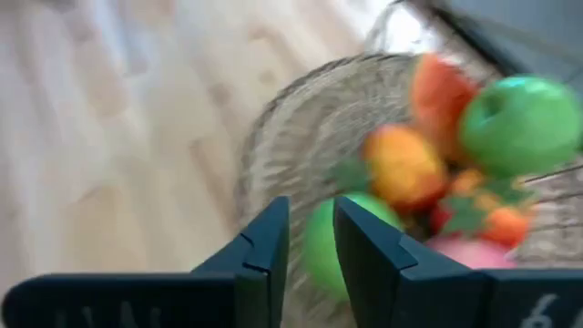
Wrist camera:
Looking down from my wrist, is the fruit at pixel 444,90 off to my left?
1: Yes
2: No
2
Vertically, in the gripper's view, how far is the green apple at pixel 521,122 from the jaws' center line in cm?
Up by 0.9 centimeters
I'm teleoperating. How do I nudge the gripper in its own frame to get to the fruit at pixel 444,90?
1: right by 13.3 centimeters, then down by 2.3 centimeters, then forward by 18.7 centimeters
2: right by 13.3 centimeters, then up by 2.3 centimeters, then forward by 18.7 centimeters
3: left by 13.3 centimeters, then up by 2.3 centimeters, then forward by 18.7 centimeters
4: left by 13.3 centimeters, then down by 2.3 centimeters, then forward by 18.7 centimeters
2
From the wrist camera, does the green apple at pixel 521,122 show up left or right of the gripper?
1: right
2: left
1
